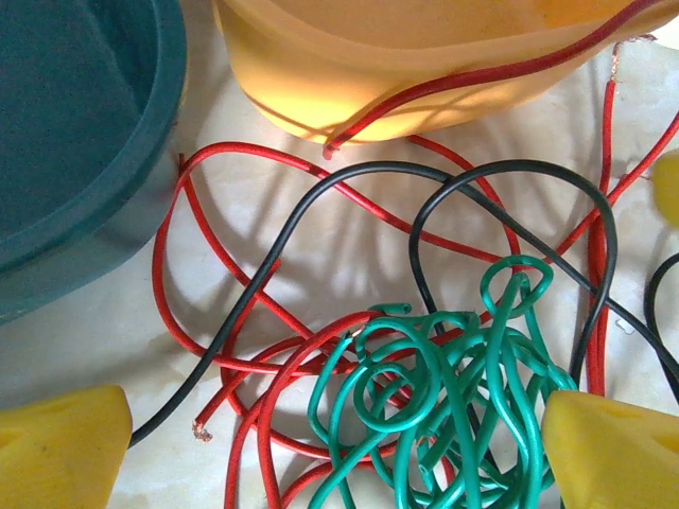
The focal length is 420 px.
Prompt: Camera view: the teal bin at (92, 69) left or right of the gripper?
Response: Left.

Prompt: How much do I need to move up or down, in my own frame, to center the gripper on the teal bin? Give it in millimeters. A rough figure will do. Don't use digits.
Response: Up: sixty-eight millimetres.

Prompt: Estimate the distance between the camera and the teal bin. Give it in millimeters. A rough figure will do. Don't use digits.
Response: One hundred forty-five millimetres.

